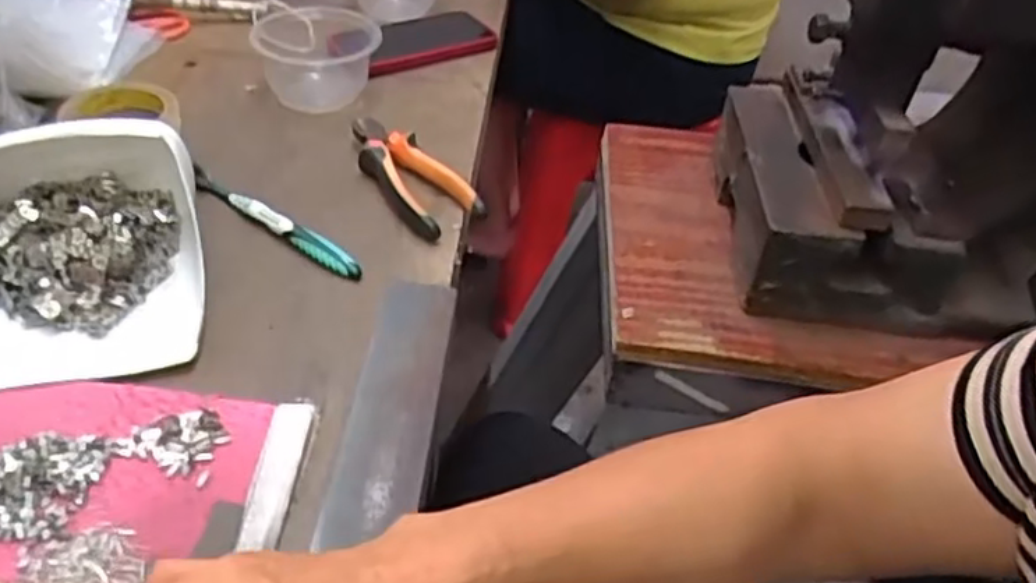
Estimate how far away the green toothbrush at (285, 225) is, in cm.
62.7
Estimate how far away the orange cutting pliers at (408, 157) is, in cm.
67.6
